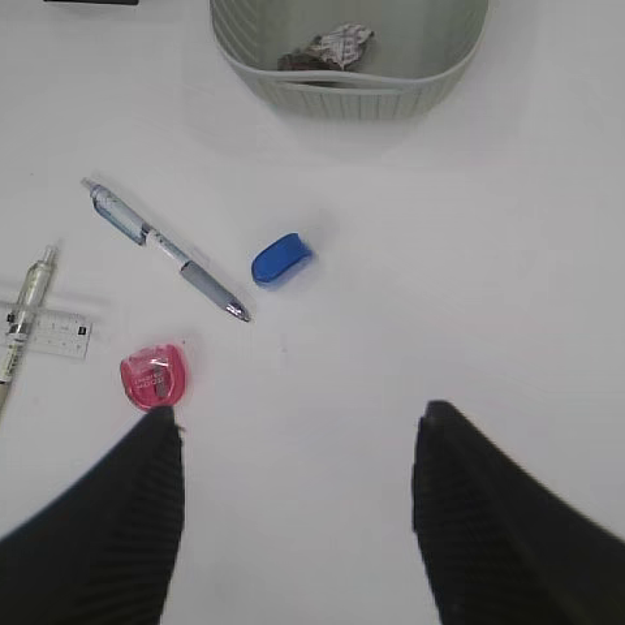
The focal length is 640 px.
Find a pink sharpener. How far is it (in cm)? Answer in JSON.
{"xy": [154, 376], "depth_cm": 40.9}
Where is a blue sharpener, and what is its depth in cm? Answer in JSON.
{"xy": [283, 258], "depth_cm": 38.9}
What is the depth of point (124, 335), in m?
0.429
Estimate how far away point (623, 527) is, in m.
0.384
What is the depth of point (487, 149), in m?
0.417
